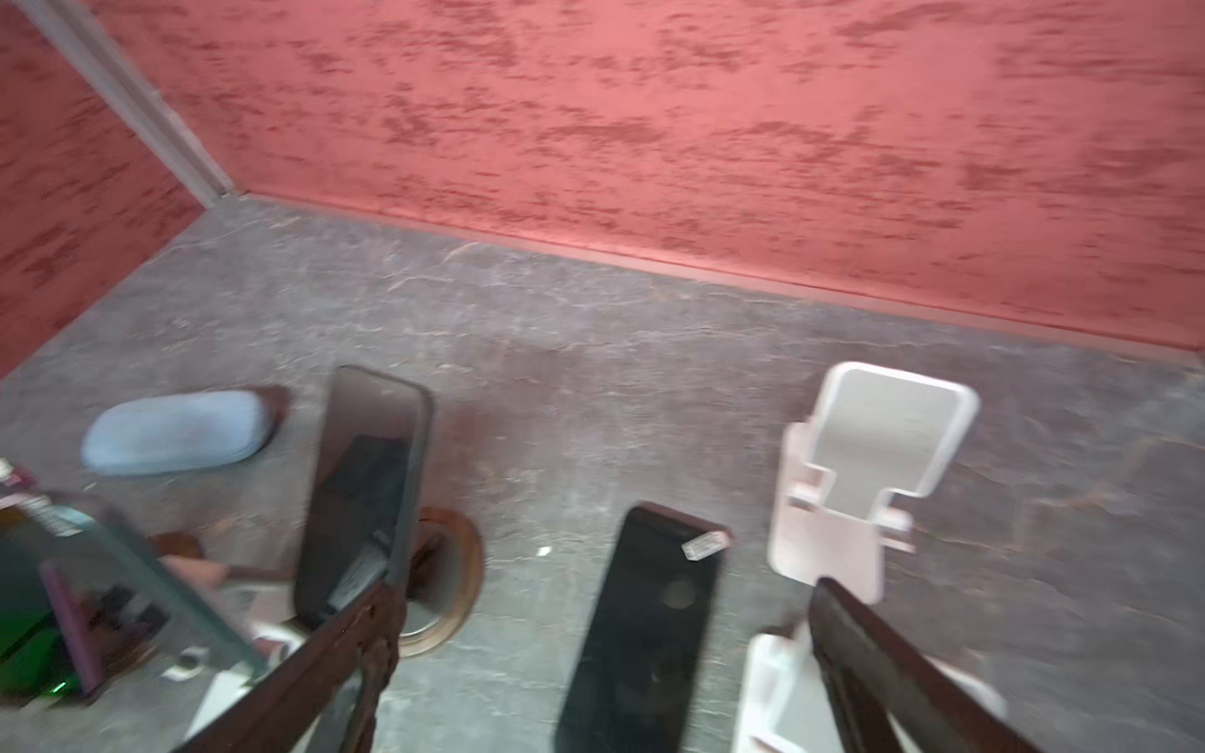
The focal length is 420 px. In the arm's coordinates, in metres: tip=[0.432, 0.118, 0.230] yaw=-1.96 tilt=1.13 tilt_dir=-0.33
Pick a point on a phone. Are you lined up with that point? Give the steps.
Phone: at (633, 678)
Where the gripper would land if lowered vertically: (634, 674)
Error right in the image ≈ 0.000 m
Error up in the image ≈ -0.002 m
Image right, in the arm's axes = (cos(yaw), sin(yaw)) = (cos(-1.96), sin(-1.96)) = (-0.379, -0.925)
Image up, in the arm's axes = (-sin(yaw), cos(yaw)) = (0.925, -0.379)
Move = error right × image right + error up × image up = 0.000 × (-0.379, -0.925) + (-0.002) × (0.925, -0.379) = (-0.002, 0.001) m
Target = tip + move = (0.432, 0.118) + (-0.002, 0.001) = (0.430, 0.119) m
Distance to move = √((-0.002)² + 0.001²) = 0.002 m
Lined up (within 0.02 m)? 0.002 < 0.02, so yes
